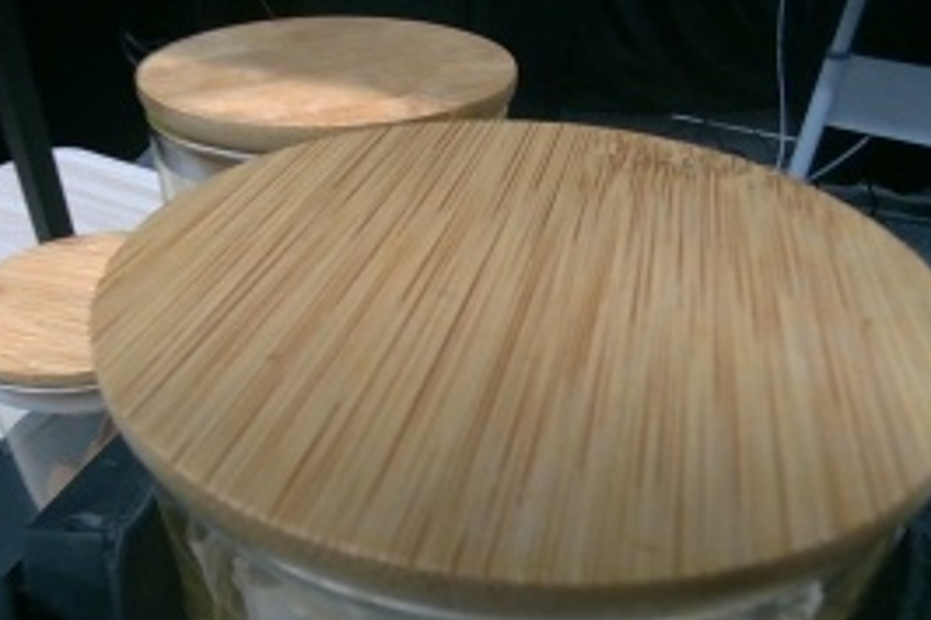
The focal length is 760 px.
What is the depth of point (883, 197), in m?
1.879
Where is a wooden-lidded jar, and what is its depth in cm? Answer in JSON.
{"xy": [19, 310], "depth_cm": 18.8}
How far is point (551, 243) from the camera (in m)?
0.070
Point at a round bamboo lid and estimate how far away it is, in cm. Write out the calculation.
Location: (257, 85)
Opposite edges: (144, 104), (507, 49)
Size in the image = sqrt((507 - 144)**2 + (104 - 49)**2) = 367 px
Real size ~ 6.5 cm
Depth = focal length * real size / size in the image = 760 * 6.5 / 367 = 13.5 cm
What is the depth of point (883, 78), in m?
1.550
